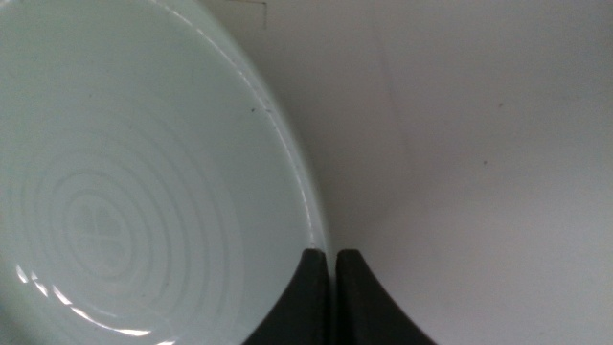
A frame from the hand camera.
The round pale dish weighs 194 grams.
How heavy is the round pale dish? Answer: 194 grams
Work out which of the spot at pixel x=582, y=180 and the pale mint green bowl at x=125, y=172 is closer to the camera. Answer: the spot at pixel x=582, y=180
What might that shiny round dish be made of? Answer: It seems to be made of smooth, glossy plastic or glazed ceramic.
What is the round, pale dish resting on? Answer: It is resting on a plain greyish surface.
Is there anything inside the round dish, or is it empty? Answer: It looks empty.
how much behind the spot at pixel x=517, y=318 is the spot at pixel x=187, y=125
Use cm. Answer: about 2.5 centimeters
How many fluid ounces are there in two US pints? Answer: Two US pints contain 32 US fluid ounces.
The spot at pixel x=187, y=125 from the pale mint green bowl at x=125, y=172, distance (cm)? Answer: about 3.3 centimeters
